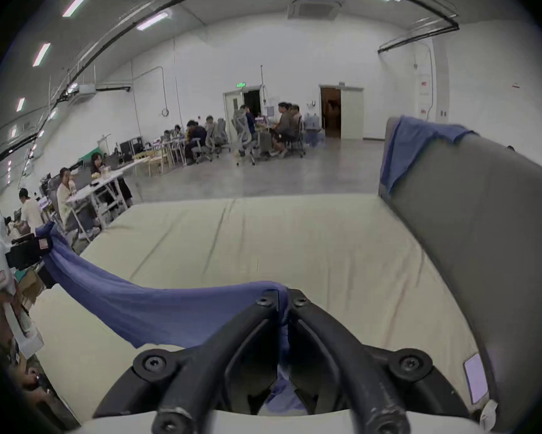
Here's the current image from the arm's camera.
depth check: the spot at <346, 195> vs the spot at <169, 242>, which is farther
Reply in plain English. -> That would be the spot at <346, 195>.
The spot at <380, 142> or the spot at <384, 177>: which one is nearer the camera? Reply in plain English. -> Pretty sure it's the spot at <384, 177>.
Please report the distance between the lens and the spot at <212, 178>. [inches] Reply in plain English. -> 125.9 in, roughly.
